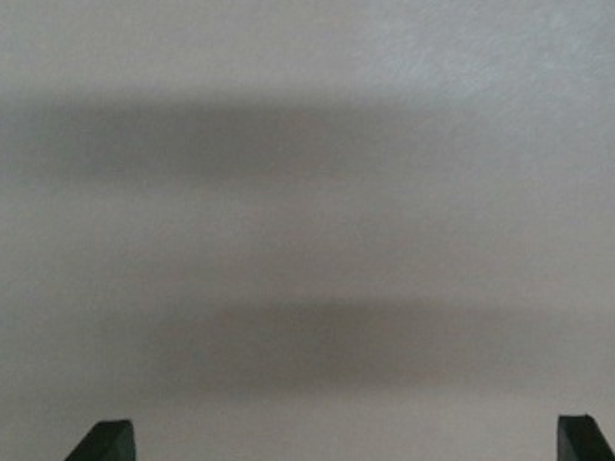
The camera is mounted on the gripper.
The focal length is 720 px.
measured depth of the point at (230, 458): 28.1 centimeters
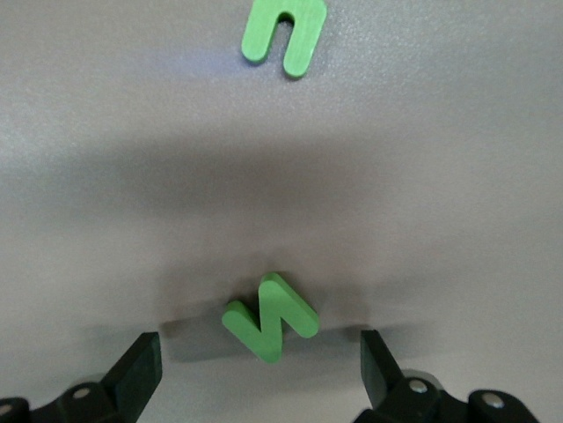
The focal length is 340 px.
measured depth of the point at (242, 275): 14.1 centimeters
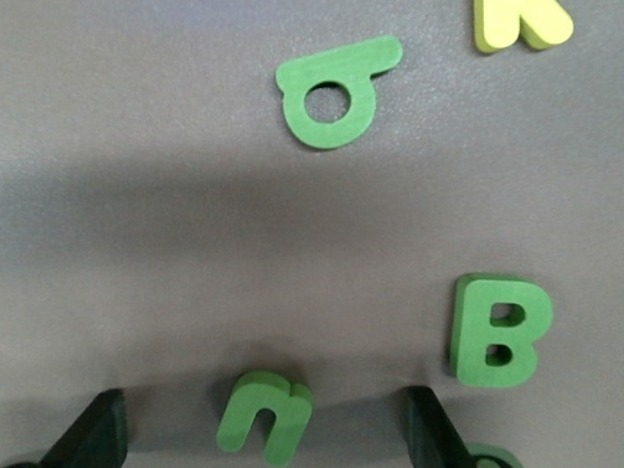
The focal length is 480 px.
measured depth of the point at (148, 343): 13.9 centimeters
